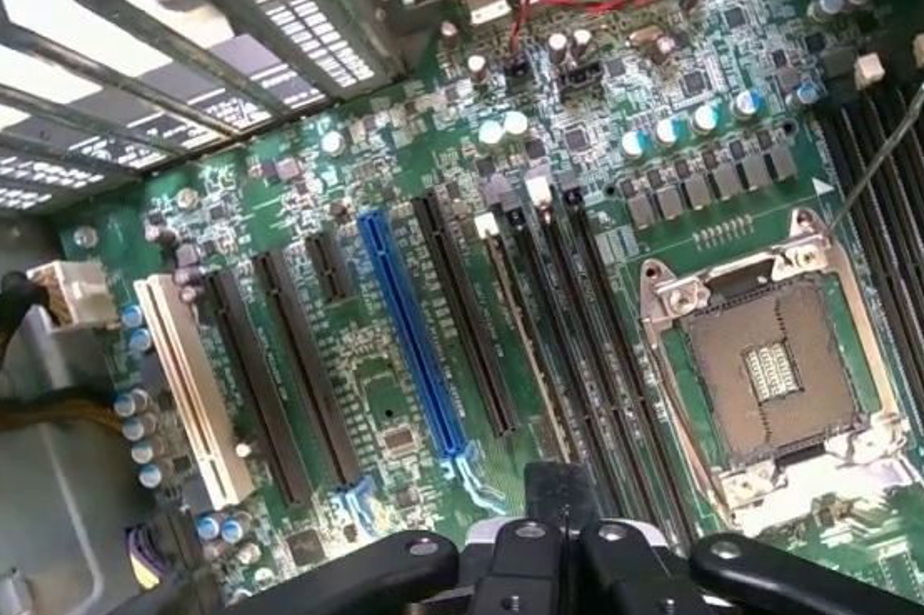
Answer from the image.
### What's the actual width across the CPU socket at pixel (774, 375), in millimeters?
76 mm.

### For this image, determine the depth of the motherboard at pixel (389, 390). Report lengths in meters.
0.24 m.

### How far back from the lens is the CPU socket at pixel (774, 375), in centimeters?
23 cm.

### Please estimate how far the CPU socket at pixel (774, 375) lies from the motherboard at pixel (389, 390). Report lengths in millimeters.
138 mm.

